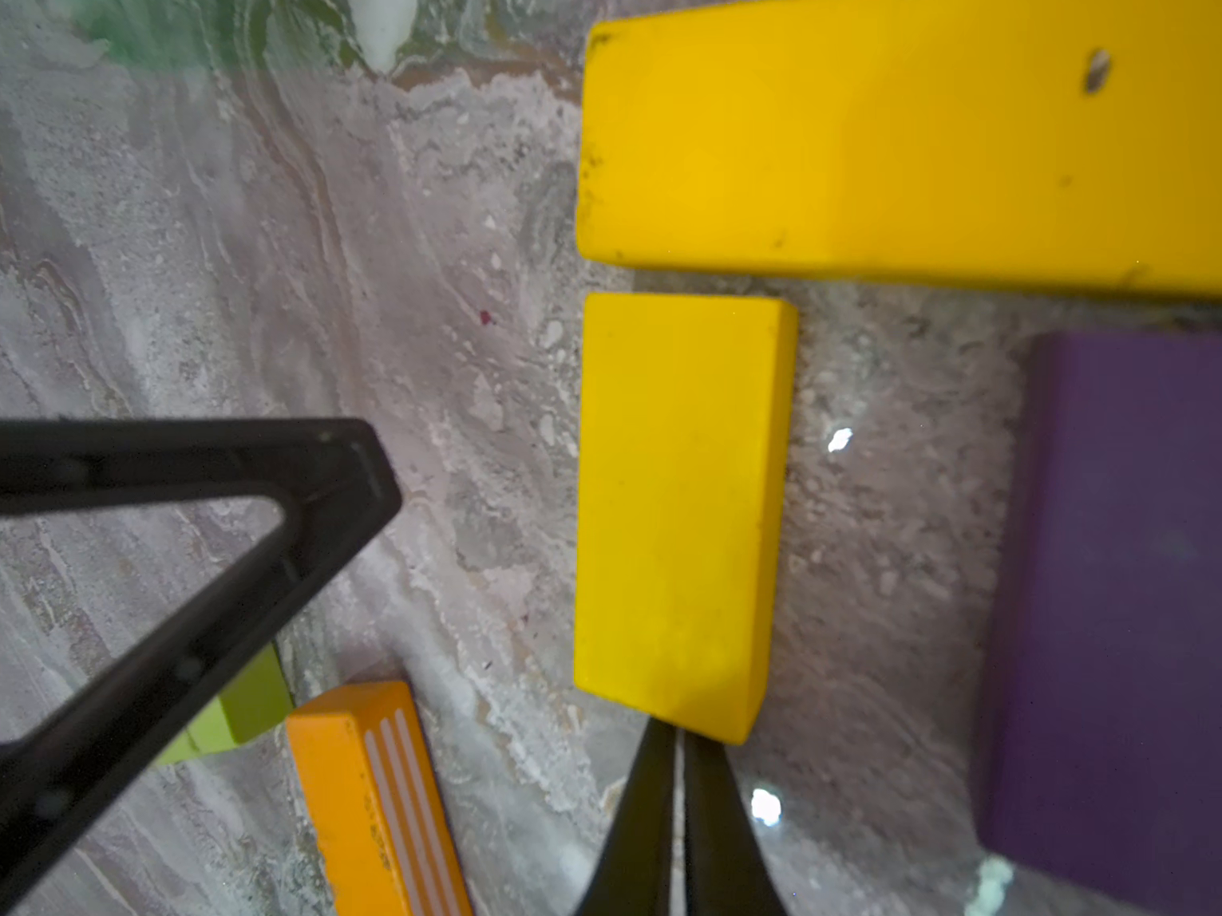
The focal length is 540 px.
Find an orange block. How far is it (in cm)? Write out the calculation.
Pixel: (371, 797)
Edge pixels: (316, 831), (440, 796)
Span in pixels = √((440 - 316)² + (831 - 796)²) = 129 px
Real span ≈ 3.0 cm
Distance from the camera = focal length · real span / span in pixels = 540 · 3.0 / 129 = 12.6 cm
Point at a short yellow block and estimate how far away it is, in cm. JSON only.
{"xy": [678, 506], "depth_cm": 7.8}
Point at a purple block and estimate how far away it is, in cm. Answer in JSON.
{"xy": [1192, 606], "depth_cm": 5.5}
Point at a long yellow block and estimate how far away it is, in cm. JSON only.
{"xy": [984, 132], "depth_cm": 5.7}
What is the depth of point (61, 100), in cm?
16.0
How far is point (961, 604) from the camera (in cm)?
7.8
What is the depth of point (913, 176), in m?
0.061
